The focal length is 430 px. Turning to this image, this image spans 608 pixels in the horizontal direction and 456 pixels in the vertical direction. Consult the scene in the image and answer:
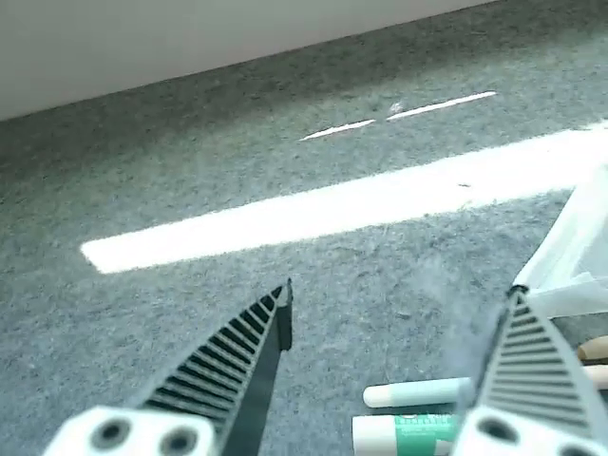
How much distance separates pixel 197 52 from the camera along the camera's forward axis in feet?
1.558

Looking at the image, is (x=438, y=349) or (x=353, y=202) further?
(x=353, y=202)

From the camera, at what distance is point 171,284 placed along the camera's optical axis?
0.303 meters

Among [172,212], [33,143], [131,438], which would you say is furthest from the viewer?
[33,143]

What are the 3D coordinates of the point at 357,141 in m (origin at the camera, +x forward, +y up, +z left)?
(0.361, 0.074, -0.046)

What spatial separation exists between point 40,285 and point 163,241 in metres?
0.097

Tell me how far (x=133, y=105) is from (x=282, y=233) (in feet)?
0.845

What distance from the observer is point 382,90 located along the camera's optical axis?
1.306 ft

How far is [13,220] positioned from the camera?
1.231 ft

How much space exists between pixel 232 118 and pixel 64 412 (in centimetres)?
27.7

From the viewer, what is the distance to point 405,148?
346 millimetres

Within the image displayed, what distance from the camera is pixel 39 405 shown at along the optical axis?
0.263 m

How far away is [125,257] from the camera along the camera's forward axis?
325 millimetres

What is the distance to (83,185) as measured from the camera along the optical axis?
15.32 inches

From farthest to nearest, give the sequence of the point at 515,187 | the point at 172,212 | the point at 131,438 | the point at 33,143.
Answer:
the point at 33,143
the point at 172,212
the point at 515,187
the point at 131,438

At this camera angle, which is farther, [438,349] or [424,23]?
[424,23]

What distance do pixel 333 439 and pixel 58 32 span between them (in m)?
0.463

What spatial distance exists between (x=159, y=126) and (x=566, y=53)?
15.15 inches

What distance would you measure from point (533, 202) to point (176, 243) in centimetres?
25.6

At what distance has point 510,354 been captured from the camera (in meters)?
0.093

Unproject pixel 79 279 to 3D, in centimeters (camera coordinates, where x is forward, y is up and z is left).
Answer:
(32.0, -3.7, 16.6)

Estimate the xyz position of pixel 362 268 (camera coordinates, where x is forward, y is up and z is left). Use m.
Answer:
(0.284, -0.026, -0.039)

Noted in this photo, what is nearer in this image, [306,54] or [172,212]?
[172,212]
